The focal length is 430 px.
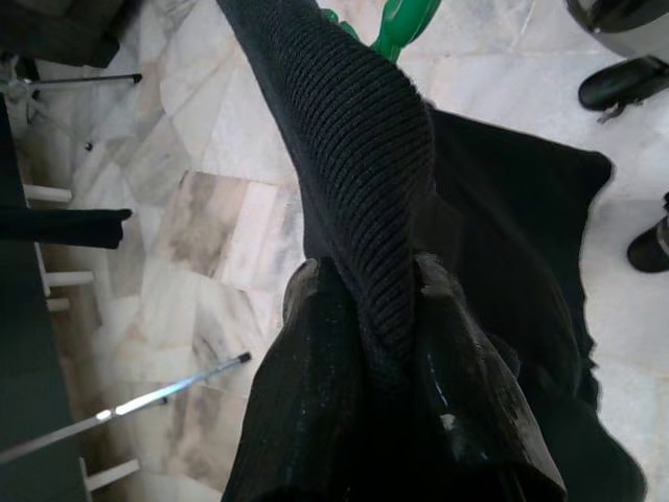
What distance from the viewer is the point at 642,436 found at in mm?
655

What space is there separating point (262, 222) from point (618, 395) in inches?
32.22

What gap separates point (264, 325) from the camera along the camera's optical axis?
107.0 cm

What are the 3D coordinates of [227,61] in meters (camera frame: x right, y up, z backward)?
(-0.308, 0.522, -1.165)

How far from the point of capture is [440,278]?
7.0 centimetres

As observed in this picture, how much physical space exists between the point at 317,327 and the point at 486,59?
886mm

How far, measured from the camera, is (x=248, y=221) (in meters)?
1.107

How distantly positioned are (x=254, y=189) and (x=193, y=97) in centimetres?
38.3

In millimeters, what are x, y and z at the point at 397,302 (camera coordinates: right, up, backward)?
(9, -8, -62)

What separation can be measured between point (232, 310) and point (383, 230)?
44.15 inches

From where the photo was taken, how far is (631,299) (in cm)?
66.6

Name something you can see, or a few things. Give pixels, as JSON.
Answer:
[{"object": "green hanger", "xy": [402, 21]}]

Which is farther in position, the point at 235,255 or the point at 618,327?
the point at 235,255

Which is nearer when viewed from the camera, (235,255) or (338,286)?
(338,286)

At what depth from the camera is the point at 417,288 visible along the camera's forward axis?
67 mm

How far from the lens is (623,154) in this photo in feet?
2.231

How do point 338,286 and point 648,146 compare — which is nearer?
point 338,286

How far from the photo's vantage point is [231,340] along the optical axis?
3.717 ft
